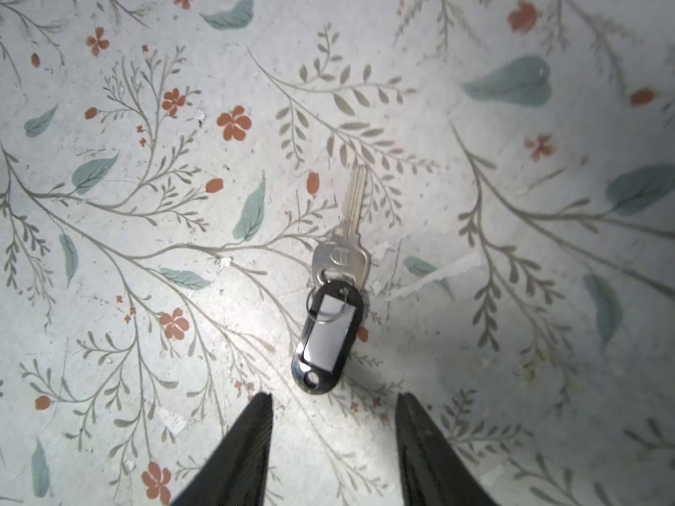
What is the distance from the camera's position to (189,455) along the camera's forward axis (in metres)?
0.14

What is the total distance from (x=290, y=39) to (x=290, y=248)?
0.298 feet

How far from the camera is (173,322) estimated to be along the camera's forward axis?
140 mm

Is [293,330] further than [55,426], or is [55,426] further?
[55,426]

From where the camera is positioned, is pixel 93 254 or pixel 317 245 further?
pixel 93 254

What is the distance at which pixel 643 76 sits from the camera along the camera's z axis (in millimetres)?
106

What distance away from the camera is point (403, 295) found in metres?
0.12

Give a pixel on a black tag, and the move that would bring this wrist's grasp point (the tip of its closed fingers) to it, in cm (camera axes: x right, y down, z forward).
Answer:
[330,333], offset (-0.1, -1.6, 2.8)

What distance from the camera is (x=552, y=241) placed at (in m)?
0.11

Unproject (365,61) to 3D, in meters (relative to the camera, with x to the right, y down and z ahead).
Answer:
(0.012, -0.079, 0.124)

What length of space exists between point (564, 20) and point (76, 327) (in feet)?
0.86

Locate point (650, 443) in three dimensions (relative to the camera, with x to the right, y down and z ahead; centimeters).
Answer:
(11.4, 6.5, 10.6)

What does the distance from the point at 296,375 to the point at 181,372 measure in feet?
0.19

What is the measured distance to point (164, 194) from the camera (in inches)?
5.56

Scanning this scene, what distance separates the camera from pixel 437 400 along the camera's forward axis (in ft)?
0.39

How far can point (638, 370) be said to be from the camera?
0.350 ft

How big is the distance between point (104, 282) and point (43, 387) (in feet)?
0.22
